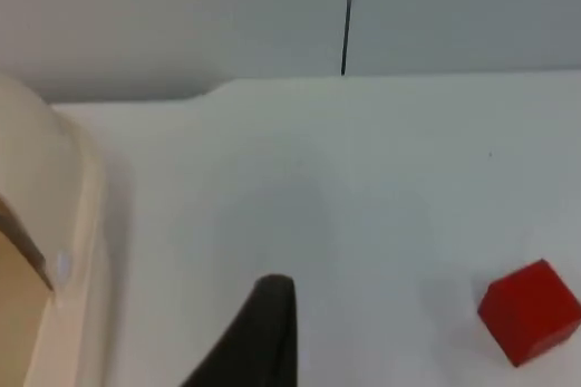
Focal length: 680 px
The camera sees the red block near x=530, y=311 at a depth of 18 in.
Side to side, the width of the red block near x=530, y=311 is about 3 in.
